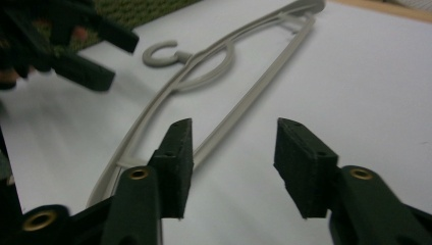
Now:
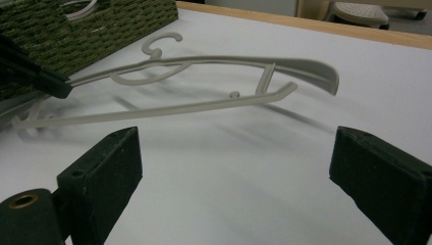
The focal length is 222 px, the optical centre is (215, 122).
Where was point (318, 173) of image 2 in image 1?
[407, 192]
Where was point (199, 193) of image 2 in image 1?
[252, 192]
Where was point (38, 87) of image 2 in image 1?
moved
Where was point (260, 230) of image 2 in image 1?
out of view
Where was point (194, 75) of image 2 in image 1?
[246, 52]
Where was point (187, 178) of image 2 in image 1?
[238, 171]
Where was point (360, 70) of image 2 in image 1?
out of view
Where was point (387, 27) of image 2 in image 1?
out of view
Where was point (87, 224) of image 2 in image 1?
on the gripper
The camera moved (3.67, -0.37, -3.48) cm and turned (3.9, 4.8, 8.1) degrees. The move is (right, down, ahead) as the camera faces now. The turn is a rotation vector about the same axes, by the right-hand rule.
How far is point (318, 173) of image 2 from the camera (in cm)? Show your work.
Match in image 1: (407, 192)
Lens distortion: small
Without the rotation = (407, 192) rotated by (-3.9, -4.8, -8.1) degrees = (388, 178)
Disparity in x = 388 - 318 = 70 px
Pixels from centre = 388 - 215 = 173 px
Depth = (focal length × move right - pixels from centre × move ahead) / disparity = (222 × 3.67 - 173 × (-3.48)) / 70 = (814.74 - (-602.04)) / 70 = 1416.78 / 70 = 20.2 cm
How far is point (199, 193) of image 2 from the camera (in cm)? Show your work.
Match in image 1: (252, 192)
Lens distortion: small
Without the rotation = (252, 192) rotated by (-3.9, -4.8, -8.1) degrees = (244, 203)
Disparity in x = 244 - 199 = 45 px
Pixels from centre = 244 - 215 = 29 px
Depth = (focal length × move right - pixels from centre × move ahead) / disparity = (222 × 3.67 - 29 × (-3.48)) / 45 = (814.74 - (-100.92)) / 45 = 915.66 / 45 = 20.3 cm
